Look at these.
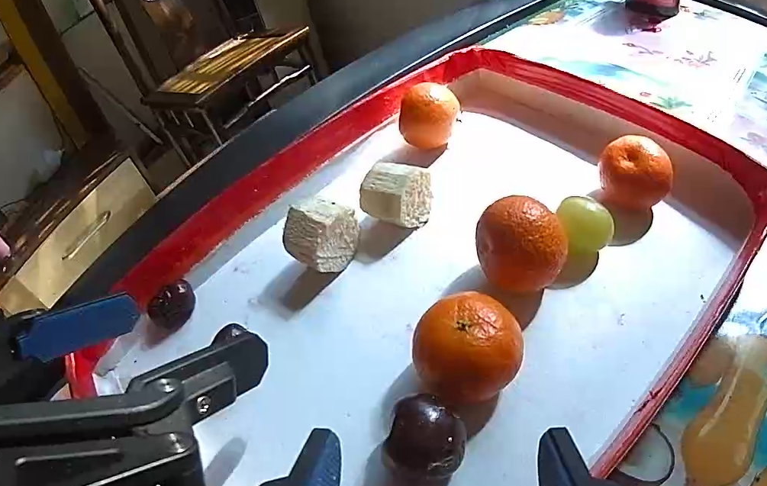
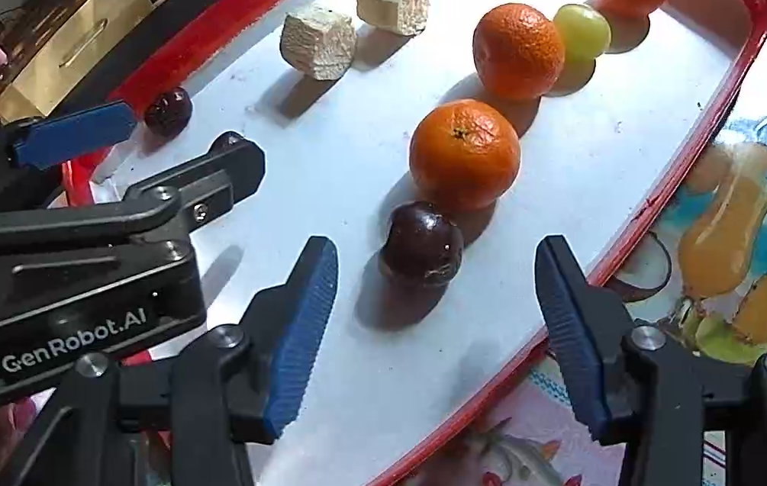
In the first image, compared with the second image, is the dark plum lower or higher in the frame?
lower
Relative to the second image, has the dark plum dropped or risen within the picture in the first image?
dropped
